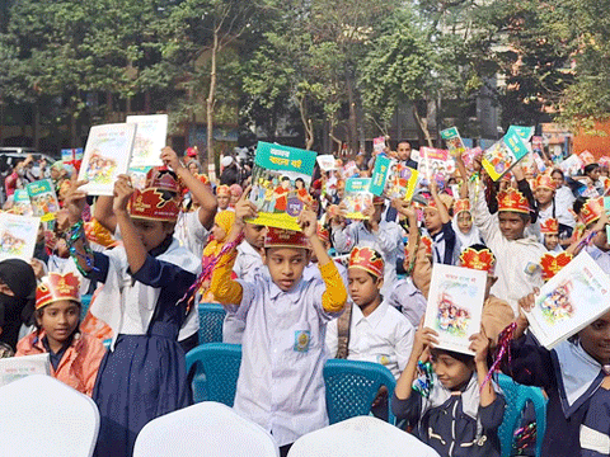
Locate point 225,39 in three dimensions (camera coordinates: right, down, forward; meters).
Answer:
(-3.52, -8.38, 43.86)

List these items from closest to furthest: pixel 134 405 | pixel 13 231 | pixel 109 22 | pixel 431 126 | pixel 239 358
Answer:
pixel 134 405 → pixel 239 358 → pixel 13 231 → pixel 109 22 → pixel 431 126

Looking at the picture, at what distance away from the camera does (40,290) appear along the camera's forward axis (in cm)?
489

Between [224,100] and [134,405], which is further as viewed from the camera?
[224,100]

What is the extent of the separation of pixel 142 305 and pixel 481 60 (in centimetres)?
4226

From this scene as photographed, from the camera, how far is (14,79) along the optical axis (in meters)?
40.9

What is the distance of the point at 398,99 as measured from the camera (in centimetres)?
4238

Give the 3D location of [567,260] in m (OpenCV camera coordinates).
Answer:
(1.05, 0.13, 3.91)

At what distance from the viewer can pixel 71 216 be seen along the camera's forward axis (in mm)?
4128

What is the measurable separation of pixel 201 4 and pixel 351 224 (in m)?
34.6

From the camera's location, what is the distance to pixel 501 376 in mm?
4478

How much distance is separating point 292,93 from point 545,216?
117 feet

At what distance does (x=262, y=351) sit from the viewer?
4.38 meters

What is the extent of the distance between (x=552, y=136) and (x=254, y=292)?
64.9 metres

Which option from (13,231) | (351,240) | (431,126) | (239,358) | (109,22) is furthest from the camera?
(431,126)

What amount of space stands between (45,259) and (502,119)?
133ft

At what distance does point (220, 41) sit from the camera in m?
43.7

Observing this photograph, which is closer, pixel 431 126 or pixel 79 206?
pixel 79 206

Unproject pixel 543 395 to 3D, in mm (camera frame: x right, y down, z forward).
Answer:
(1081, 758, 4446)

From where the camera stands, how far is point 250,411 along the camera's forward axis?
4332mm

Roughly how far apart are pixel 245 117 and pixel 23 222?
4180 centimetres

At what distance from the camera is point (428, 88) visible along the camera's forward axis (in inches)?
1684

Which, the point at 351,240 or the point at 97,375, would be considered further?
the point at 351,240
